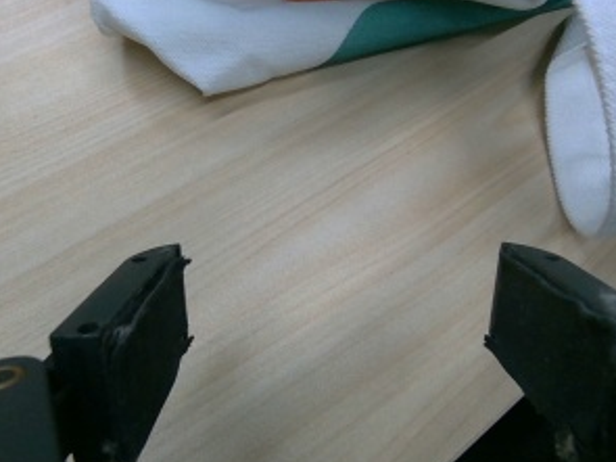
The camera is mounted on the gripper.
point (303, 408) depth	0.12 m
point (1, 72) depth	0.17 m
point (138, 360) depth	0.07 m
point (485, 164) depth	0.16 m
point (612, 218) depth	0.12 m
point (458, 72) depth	0.18 m
